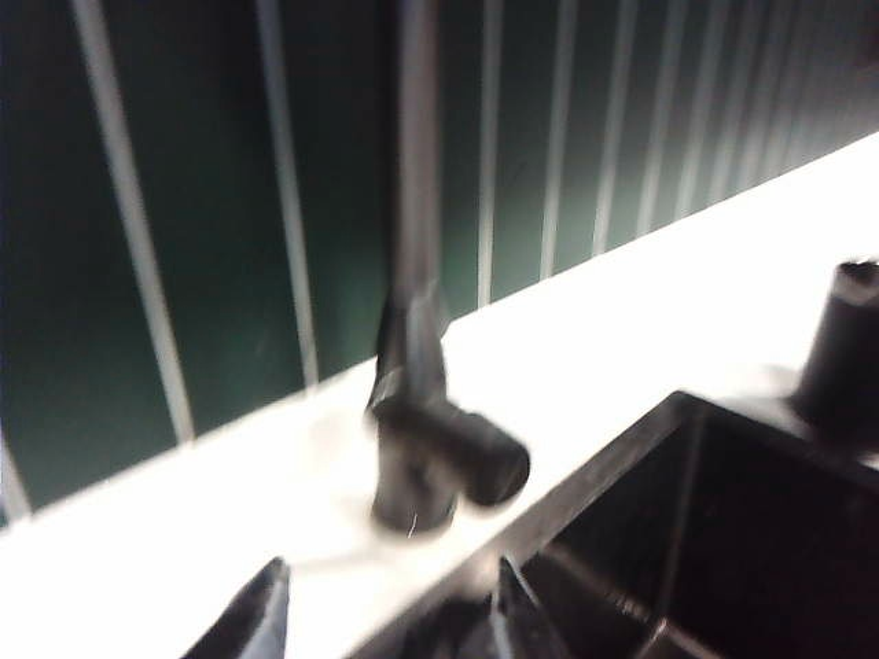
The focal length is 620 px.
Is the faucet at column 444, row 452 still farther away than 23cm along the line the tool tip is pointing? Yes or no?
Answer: no
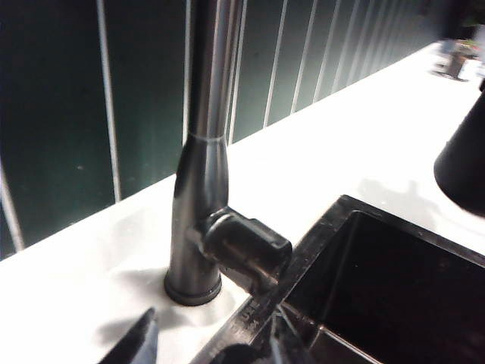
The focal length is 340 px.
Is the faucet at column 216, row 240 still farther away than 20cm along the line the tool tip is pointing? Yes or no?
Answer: no
